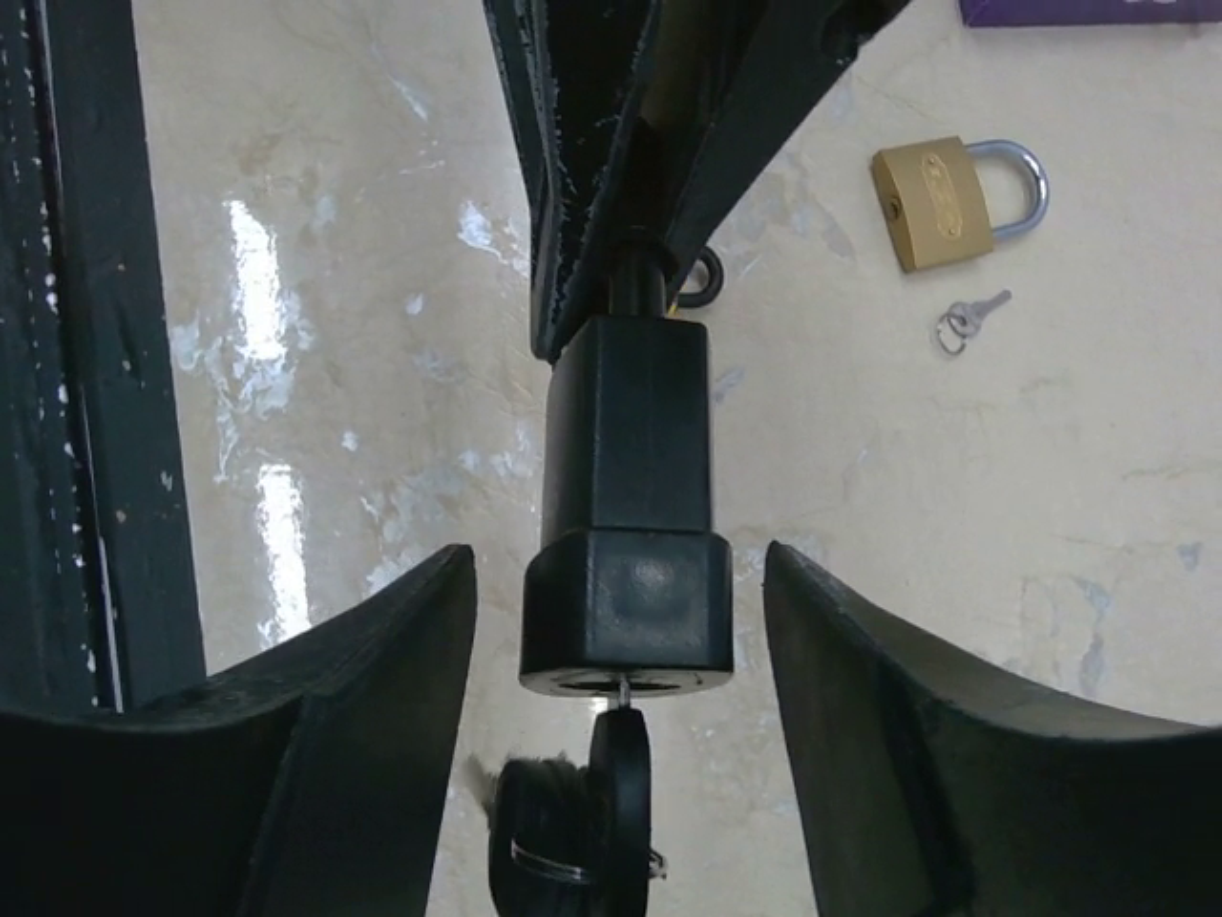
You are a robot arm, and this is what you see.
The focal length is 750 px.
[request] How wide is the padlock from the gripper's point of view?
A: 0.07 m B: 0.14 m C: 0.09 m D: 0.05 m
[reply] A
